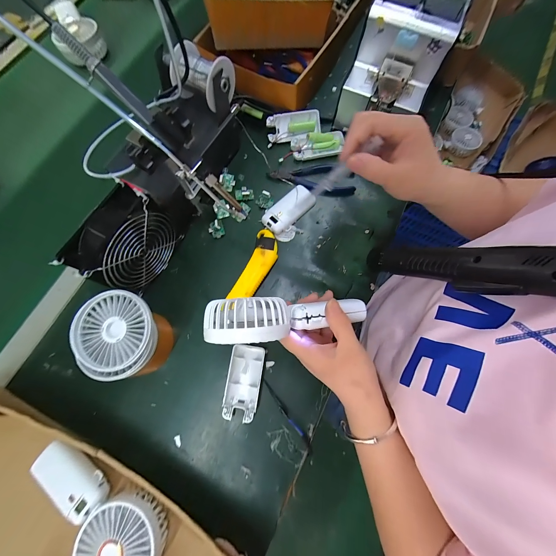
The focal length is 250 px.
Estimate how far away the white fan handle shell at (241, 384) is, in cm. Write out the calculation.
Opposite edges: (256, 345), (242, 423)
Actual size across the line of sight ~ 10.7 cm
Apparent size = sqrt((256 - 242)**2 + (423 - 345)**2) = 79 px
Depth = focal length * actual size / apparent size = 250 * 10.7 / 79 = 33.9 cm
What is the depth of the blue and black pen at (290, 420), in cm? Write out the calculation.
Opposite edges: (263, 378), (311, 452)
Actual size across the line of sight ~ 11.7 cm
Apparent size = sqrt((311 - 263)**2 + (452 - 378)**2) = 88 px
Depth = focal length * actual size / apparent size = 250 * 11.7 / 88 = 33.2 cm
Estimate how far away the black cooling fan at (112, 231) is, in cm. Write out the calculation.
Opposite edges: (179, 191), (100, 283)
Actual size across the line of sight ~ 16.3 cm
Apparent size = sqrt((179 - 100)**2 + (283 - 191)**2) = 121 px
Depth = focal length * actual size / apparent size = 250 * 16.3 / 121 = 33.7 cm
